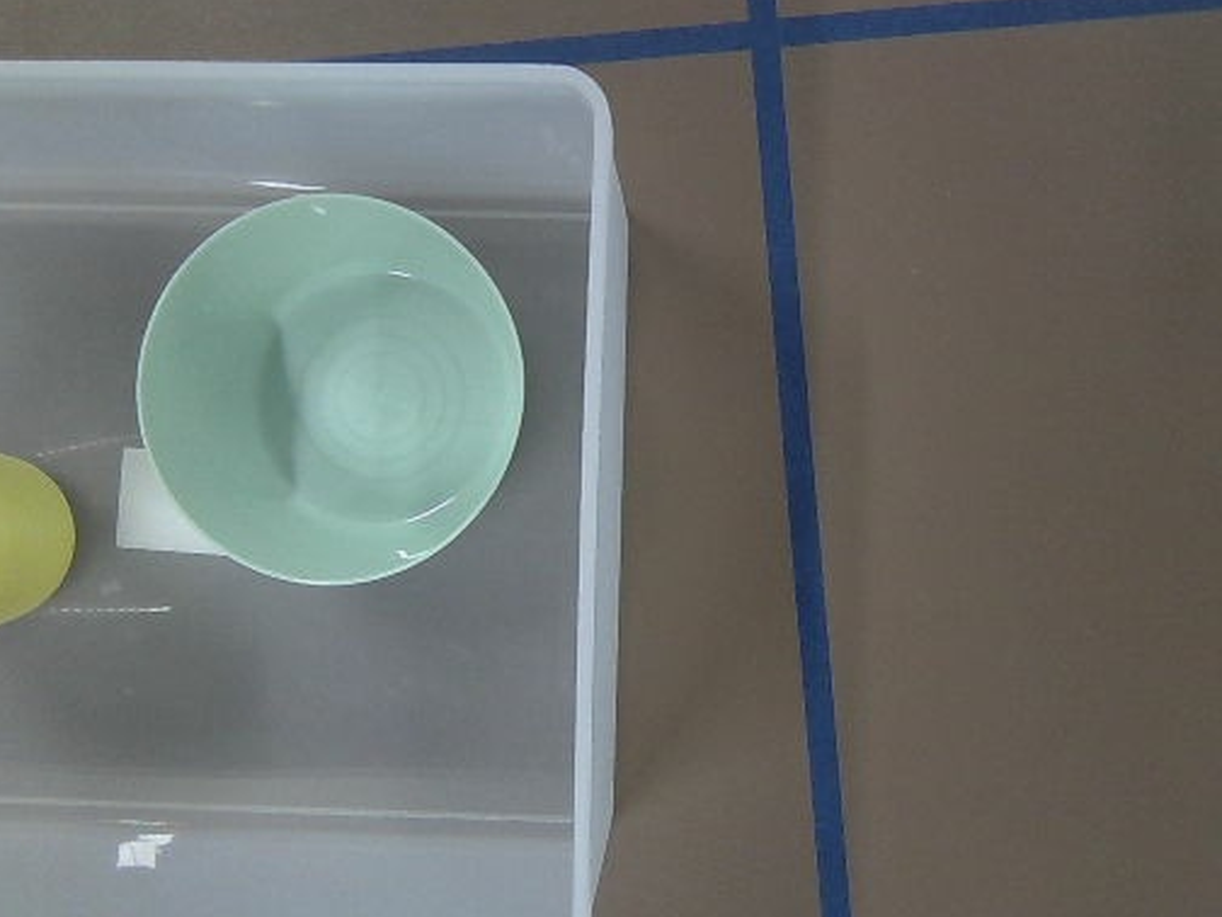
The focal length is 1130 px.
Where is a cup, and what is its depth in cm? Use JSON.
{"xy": [25, 517], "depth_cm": 36.3}
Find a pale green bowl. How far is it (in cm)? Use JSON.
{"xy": [333, 367], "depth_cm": 38.7}
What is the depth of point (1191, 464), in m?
0.380
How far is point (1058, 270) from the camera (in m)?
0.382
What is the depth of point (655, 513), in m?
0.384
